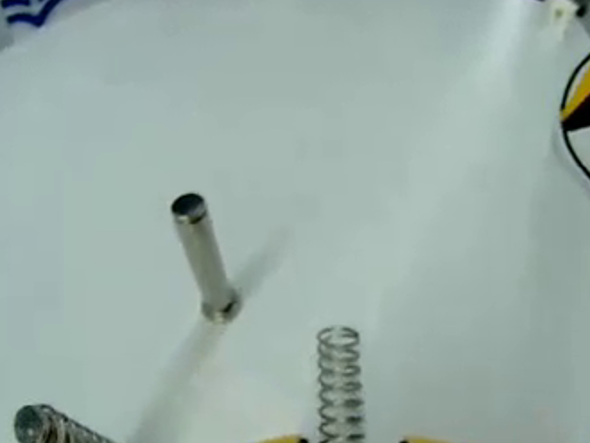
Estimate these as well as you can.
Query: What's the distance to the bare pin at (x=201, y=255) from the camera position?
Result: around 126 mm
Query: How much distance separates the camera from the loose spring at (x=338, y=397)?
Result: around 126 mm
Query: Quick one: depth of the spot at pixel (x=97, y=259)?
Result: around 177 mm
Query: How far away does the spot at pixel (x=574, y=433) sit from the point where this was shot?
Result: around 103 mm
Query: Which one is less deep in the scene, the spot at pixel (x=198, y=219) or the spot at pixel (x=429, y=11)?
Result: the spot at pixel (x=198, y=219)
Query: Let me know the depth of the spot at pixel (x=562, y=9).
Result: around 567 mm
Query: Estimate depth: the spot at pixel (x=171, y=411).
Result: around 124 mm
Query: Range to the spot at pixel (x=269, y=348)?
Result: around 142 mm
